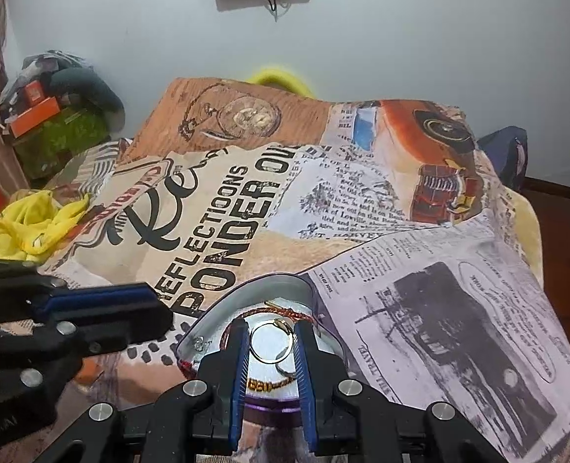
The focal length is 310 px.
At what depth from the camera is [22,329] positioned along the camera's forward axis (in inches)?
6.92

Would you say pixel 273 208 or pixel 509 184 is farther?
pixel 509 184

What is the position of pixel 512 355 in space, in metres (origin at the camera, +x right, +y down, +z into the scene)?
(0.165, 0.084, 0.160)

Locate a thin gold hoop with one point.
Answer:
(271, 343)

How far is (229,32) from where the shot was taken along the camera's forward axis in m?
1.187

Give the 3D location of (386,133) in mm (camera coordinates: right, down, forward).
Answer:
(211, -205, 589)

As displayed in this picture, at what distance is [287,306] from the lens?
202mm

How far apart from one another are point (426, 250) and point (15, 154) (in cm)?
197.7

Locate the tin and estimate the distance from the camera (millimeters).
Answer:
(276,281), 214 millimeters

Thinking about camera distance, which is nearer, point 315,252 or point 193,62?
point 315,252

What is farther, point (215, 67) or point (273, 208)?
point (215, 67)

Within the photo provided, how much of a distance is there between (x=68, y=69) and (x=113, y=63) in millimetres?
261

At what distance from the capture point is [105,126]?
1.532 metres

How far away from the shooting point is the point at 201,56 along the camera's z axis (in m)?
1.281

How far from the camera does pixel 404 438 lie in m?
0.060

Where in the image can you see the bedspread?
[227, 225]

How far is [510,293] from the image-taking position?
0.679 feet

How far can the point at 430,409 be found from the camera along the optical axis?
0.064m

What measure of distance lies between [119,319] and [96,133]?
179.5 centimetres

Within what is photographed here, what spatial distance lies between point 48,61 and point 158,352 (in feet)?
5.926
